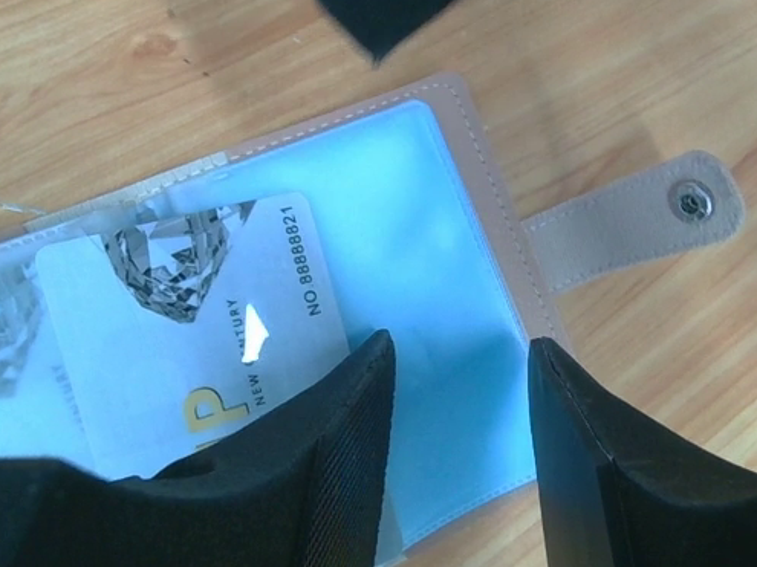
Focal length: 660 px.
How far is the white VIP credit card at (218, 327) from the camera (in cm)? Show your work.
Physical span ~ 5.3 cm
Edges: (67, 370), (334, 295)
Span in pixels = sqrt((334 - 67)**2 + (370 - 295)**2) = 277 px
Depth = focal length * physical span / span in pixels = 660 * 5.3 / 277 = 12.6 cm
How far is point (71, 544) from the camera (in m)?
0.035
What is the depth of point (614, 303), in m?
0.178
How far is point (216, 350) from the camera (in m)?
0.136
